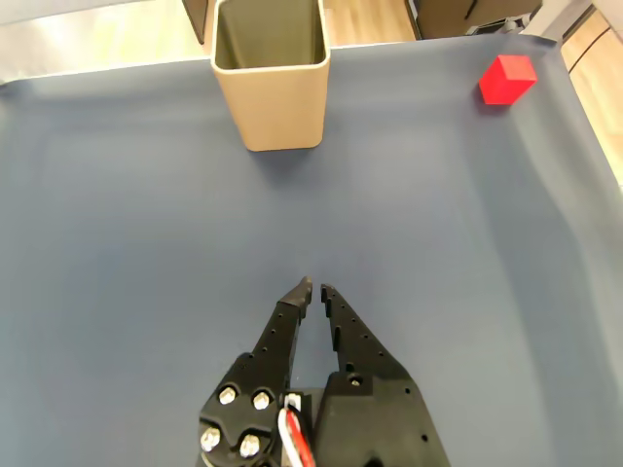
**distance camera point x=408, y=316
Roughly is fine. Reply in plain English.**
8 in or so.

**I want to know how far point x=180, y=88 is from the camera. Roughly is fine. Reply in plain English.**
That's 11 in.

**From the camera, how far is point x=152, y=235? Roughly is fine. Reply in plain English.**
I'd estimate 9 in.

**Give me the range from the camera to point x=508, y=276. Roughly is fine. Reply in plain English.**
I'd estimate 9 in.

